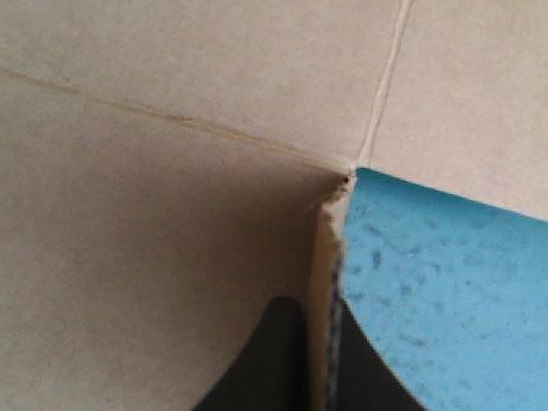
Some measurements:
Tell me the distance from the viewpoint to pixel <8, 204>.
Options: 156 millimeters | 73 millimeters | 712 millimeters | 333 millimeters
156 millimeters
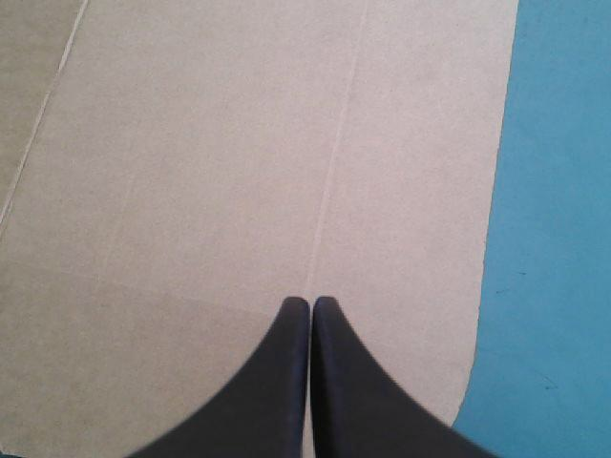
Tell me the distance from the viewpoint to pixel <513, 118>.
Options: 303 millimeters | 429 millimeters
303 millimeters
